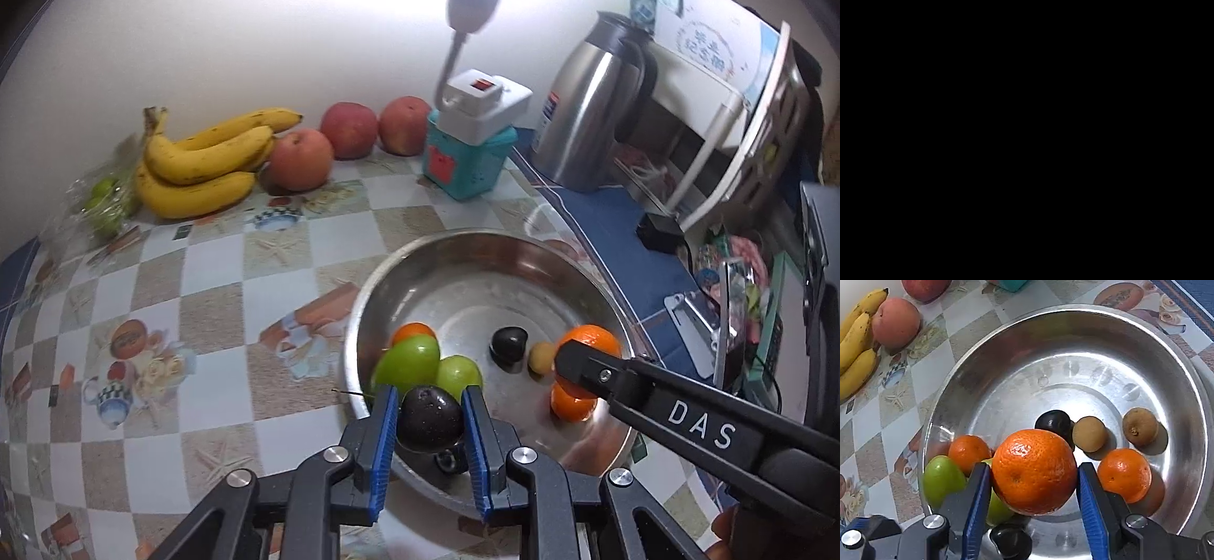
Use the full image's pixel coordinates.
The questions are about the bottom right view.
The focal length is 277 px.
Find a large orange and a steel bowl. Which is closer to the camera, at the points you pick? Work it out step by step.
Large orange: pixel (1035, 471), depth ≈ 10.8 cm
Steel bowl: pixel (1203, 405), depth ≈ 15.0 cm
Compare the depths: 10.8 < 15.0
Closer: large orange
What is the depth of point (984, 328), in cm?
30.7
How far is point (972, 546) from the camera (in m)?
0.076
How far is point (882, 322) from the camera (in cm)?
32.5
